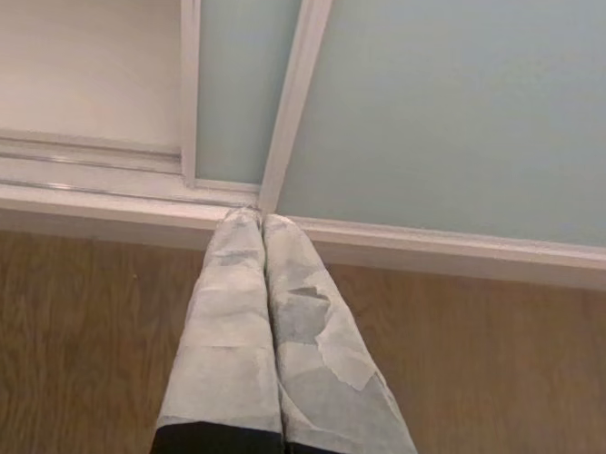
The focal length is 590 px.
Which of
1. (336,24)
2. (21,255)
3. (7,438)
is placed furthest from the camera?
(21,255)

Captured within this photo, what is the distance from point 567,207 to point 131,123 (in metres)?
0.566

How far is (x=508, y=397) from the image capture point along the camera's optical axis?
0.824m

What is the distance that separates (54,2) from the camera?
0.858 meters

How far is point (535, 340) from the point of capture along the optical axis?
87.7cm

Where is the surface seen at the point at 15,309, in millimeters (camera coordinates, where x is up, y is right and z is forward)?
(-107, -377, 711)

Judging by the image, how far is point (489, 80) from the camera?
56.6cm

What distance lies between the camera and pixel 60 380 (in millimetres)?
682

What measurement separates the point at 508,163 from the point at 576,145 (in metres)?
0.065

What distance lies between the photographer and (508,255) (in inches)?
33.65

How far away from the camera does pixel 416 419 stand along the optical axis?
0.779m

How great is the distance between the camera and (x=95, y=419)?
66.9cm

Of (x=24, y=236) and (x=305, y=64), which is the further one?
(x=24, y=236)

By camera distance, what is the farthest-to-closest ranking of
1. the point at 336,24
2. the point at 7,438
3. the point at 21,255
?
the point at 21,255
the point at 7,438
the point at 336,24

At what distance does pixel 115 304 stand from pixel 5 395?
0.178m

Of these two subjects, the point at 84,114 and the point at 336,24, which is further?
the point at 84,114

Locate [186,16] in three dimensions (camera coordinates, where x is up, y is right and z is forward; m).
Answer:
(0.191, -0.107, 0.529)

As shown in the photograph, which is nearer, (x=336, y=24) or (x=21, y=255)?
(x=336, y=24)

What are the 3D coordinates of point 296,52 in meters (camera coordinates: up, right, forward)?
(0.152, -0.008, 0.522)

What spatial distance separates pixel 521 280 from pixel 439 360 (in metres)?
0.191

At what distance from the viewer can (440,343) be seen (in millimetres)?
840

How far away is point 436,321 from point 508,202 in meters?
0.201

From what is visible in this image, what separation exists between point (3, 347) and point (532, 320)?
0.736 metres
